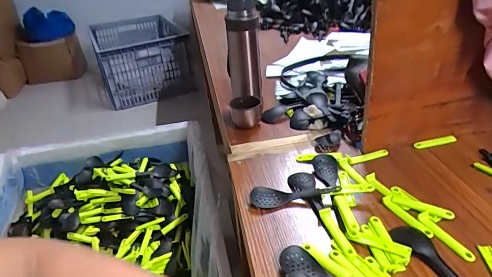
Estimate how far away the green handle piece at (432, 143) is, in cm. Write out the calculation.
Edge pixels: (413, 147), (456, 138)
True span parallel to the image plane ~ 7.7 cm
Apparent span = sqrt((456 - 413)**2 + (147 - 138)**2) = 44 px
Focal length ~ 350 px
Distance from the camera = focal length * true span / apparent span = 350 * 7.7 / 44 = 61.2 cm
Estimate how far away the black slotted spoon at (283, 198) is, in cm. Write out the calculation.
Edge pixels: (251, 190), (341, 190)
True span parallel to the image plane ~ 13.2 cm
Apparent span = 341 - 251 = 90 px
Distance from the camera = focal length * true span / apparent span = 350 * 13.2 / 90 = 51.3 cm
